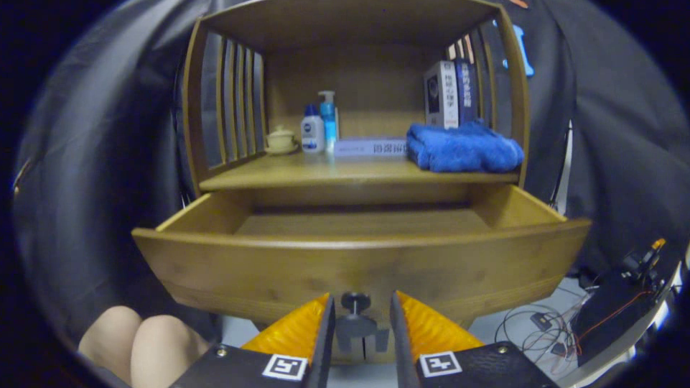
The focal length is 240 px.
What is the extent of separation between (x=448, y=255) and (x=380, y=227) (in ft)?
0.757

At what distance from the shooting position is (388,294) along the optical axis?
19.2 centimetres

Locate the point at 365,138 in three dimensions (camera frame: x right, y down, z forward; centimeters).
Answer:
(5.2, -16.7, 59.7)

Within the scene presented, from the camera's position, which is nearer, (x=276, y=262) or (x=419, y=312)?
(x=419, y=312)

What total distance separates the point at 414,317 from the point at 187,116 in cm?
43.5

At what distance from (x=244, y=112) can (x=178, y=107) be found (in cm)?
46.3

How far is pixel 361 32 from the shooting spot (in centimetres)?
47.0

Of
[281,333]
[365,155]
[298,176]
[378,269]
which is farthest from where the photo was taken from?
[365,155]

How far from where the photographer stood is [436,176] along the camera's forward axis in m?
0.315

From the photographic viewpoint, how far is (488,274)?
181 mm

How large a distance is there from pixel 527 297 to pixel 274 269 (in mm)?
289

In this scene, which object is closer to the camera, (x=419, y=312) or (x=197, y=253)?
(x=419, y=312)

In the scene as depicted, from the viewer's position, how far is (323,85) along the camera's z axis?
1.997ft

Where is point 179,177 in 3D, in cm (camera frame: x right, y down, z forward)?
(-63.1, -8.5, 73.3)

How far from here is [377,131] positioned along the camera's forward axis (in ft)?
2.110

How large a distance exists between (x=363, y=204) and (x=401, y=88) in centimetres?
40.0

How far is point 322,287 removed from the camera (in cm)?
19.5

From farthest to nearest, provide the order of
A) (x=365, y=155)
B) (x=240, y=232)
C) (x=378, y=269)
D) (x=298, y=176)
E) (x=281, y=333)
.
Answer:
(x=365, y=155) > (x=240, y=232) > (x=298, y=176) > (x=378, y=269) > (x=281, y=333)

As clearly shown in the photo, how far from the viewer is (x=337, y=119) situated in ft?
1.970

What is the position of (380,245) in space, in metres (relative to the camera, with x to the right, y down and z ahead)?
(0.027, 0.046, 0.177)

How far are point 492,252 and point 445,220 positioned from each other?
250mm

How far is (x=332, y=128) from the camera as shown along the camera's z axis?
578 millimetres
